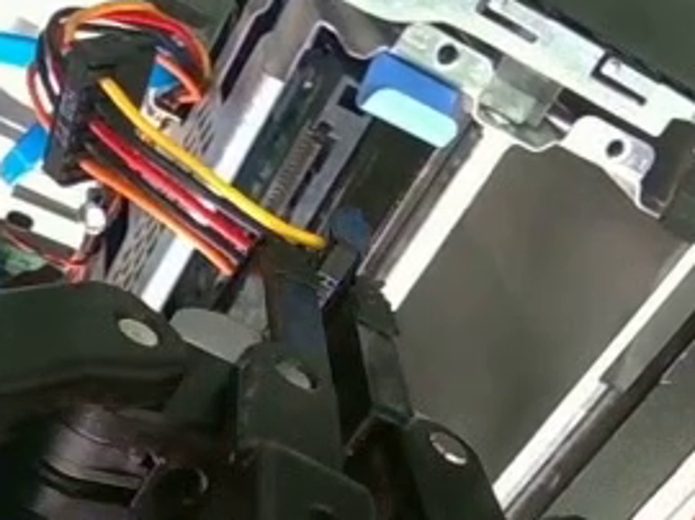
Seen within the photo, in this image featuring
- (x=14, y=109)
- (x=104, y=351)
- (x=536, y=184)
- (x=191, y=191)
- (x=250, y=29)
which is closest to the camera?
(x=104, y=351)

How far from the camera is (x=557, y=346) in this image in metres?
0.234

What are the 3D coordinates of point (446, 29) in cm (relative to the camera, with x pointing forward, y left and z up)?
(17.2, -1.6, 3.7)

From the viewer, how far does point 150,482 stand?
0.114 metres

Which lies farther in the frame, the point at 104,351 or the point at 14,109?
the point at 14,109

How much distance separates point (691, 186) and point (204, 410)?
102 millimetres

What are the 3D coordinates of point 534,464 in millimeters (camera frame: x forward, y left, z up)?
(208, -38, -42)

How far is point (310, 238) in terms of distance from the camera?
6.60 inches

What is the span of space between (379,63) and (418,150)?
0.020m

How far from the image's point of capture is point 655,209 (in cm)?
18.7

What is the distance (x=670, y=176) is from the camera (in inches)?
7.22

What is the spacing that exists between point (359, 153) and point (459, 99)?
2.0 centimetres

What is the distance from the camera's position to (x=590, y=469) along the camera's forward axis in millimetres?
203

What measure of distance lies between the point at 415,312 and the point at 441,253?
2.0cm

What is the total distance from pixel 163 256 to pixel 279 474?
0.107 metres

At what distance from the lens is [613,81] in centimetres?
17.0

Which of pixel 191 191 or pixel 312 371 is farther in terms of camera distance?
pixel 191 191

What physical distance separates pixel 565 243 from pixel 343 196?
8.6 cm

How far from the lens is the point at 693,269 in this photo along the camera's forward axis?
192 mm

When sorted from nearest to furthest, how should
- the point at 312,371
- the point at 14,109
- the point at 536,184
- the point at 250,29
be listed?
1. the point at 312,371
2. the point at 250,29
3. the point at 536,184
4. the point at 14,109

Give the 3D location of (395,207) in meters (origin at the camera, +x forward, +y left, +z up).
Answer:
(0.192, -0.008, 0.009)

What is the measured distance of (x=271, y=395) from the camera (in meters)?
0.121

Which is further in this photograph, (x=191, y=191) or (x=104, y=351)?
(x=191, y=191)
